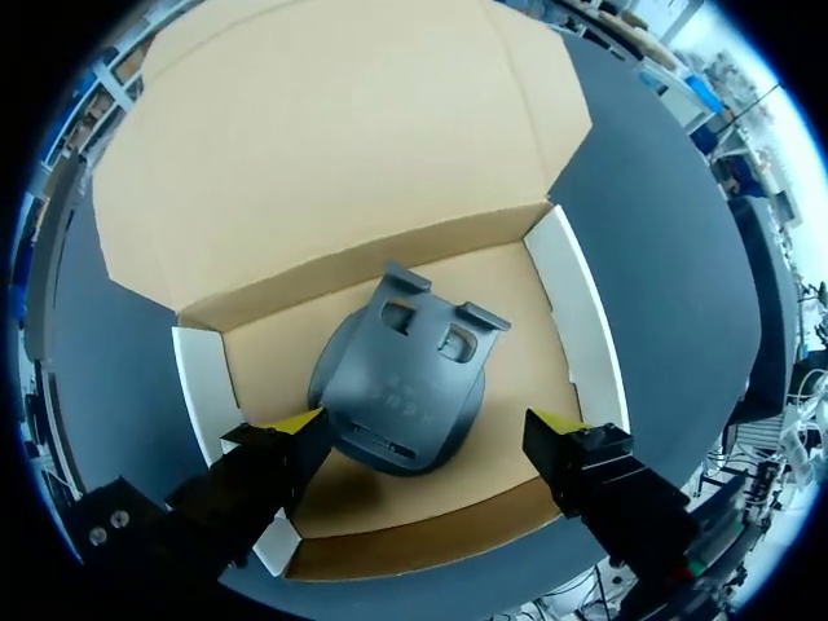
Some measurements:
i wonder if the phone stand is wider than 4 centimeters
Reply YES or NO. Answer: YES.
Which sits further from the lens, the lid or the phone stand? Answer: The phone stand.
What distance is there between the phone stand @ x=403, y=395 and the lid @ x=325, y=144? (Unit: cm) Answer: 11.7 centimeters.
